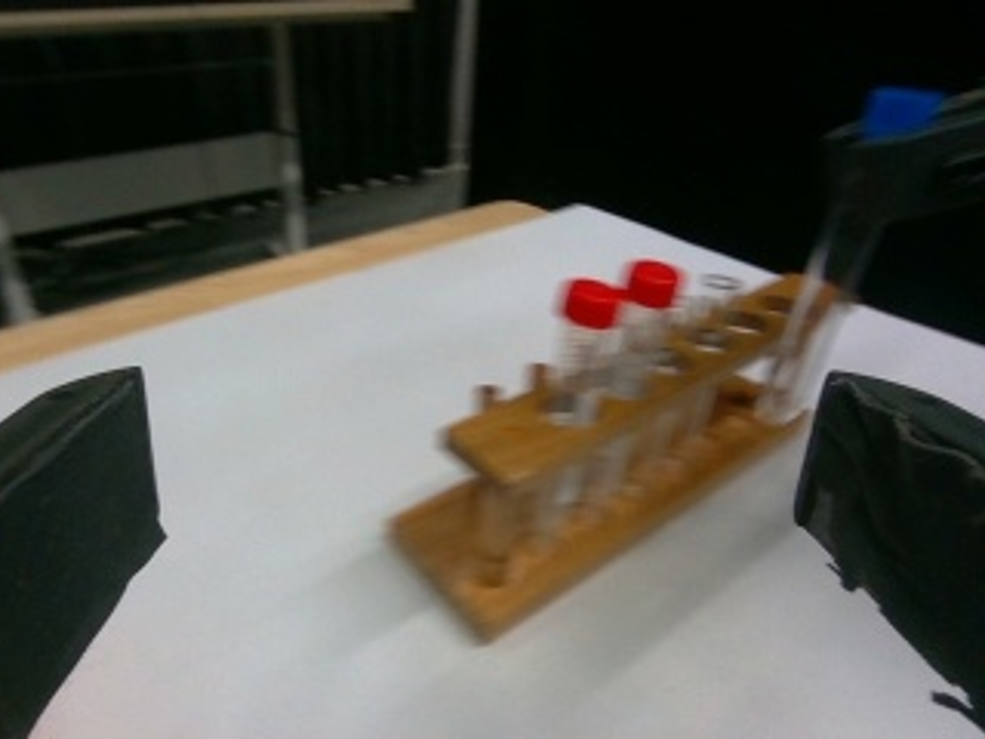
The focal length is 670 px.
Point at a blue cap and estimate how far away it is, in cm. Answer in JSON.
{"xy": [900, 106], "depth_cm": 19.2}
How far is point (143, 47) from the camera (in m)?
1.788
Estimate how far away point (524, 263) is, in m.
0.565
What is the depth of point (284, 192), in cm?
187.3
